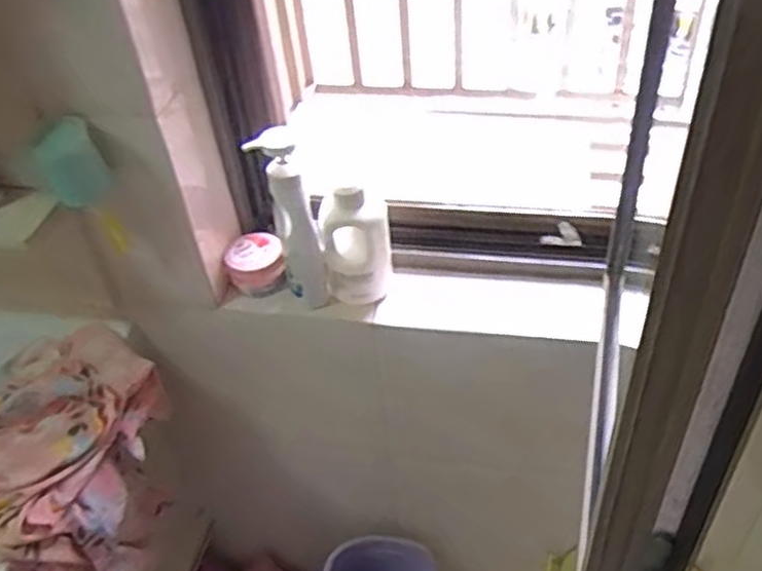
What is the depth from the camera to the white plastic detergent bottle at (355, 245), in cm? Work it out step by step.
Edges: (348, 184), (360, 307)
Actual size across the line of sight ≈ 16.8 cm
Size in the image = sqrt((360 - 348)^2 + (307 - 184)^2) = 124 px
Focal length ≈ 750 px
Distance from the camera = focal length * actual size / size in the image = 750 * 16.8 / 124 = 101.6 cm
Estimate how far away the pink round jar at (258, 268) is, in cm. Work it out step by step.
Edges: (256, 232), (256, 297)
Actual size across the line of sight ≈ 9.4 cm
Size in the image = 297 - 232 = 65 px
Distance from the camera = focal length * actual size / size in the image = 750 * 9.4 / 65 = 108.5 cm
